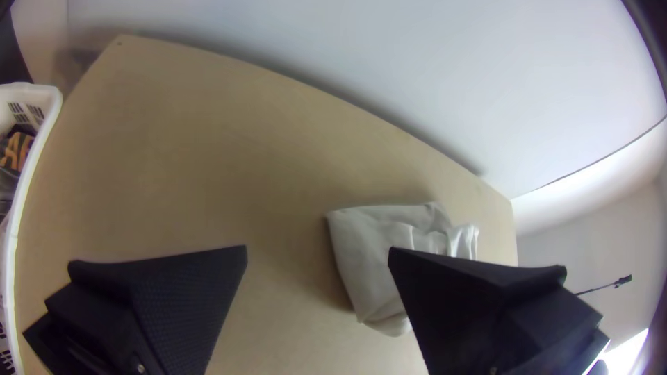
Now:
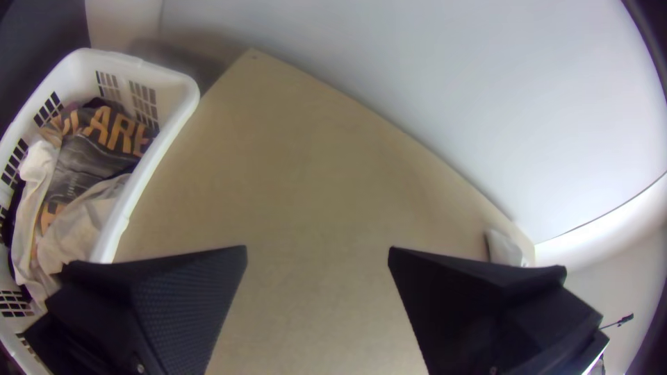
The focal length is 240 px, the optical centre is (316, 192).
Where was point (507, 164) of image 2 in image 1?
[461, 107]
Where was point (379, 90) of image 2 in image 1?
[271, 38]
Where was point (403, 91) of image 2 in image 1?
[299, 33]
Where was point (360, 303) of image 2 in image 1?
hidden
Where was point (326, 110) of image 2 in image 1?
[185, 75]
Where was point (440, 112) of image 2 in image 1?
[354, 49]
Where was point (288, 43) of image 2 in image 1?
[167, 15]
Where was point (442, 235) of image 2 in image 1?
[357, 207]
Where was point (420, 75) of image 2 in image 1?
[313, 9]
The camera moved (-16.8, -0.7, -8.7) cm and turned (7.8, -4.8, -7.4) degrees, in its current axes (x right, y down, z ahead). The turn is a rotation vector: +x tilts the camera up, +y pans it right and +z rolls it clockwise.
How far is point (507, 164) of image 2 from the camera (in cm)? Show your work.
Match in image 1: (461, 107)
Lens distortion: too large to triangulate
Depth by eye ≈ 54.9 cm
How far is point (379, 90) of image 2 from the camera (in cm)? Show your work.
Match in image 1: (271, 38)
Lens distortion: too large to triangulate
Depth by eye ≈ 52.4 cm
